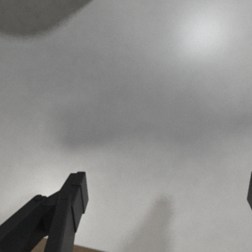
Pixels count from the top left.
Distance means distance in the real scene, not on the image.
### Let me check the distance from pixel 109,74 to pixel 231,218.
About 18.8 cm.

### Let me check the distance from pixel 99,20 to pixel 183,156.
About 14.8 cm.

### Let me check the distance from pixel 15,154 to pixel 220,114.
About 19.2 cm.

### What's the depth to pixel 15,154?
About 25.3 cm.

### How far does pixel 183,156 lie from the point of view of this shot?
About 27.0 cm.

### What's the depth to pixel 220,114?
About 27.0 cm.

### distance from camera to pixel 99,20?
About 25.2 cm.

